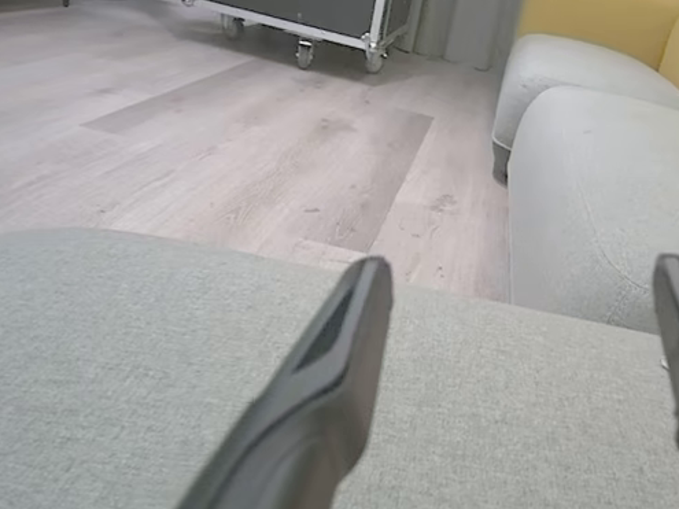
Judging by depth only, is point (303, 277) nearer to the viewer than point (243, 380)?
Answer: no
Find the distance between point (484, 391) and the camera. I need it in meters.
Answer: 0.342 meters
point (464, 313) further than 0.93 meters from cam
Answer: no
